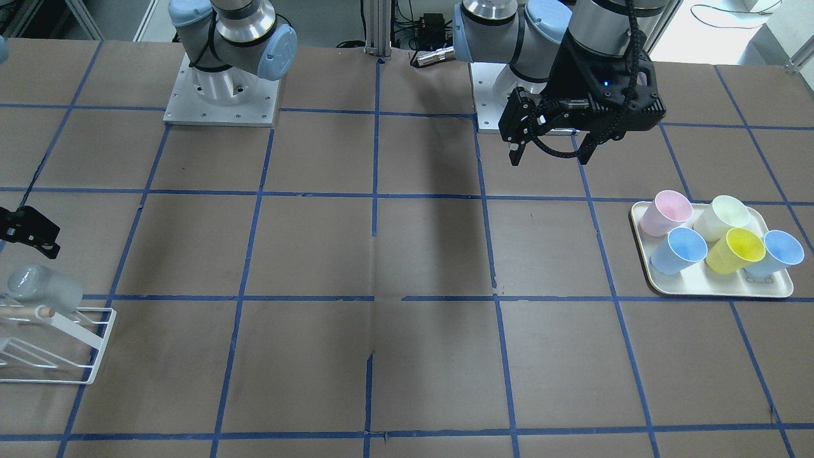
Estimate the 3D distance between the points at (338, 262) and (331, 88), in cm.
49.6
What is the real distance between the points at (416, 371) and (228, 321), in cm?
35.7
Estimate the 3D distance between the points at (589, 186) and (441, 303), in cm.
45.1
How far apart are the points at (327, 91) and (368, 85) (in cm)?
10.5
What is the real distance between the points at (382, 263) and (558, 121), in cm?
48.6
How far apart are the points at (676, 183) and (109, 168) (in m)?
1.284
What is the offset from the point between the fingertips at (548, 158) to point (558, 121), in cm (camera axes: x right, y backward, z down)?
-1.2, 7.3, -2.9
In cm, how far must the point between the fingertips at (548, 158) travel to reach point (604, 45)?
18.2
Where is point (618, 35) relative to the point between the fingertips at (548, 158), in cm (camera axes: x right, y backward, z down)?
0.8, 17.5, -8.1
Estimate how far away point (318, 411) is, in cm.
74.8
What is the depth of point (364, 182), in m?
0.990
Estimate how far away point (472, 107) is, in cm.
111.1
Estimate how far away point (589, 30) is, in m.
0.408
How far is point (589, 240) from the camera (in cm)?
94.2
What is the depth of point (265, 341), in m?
0.801
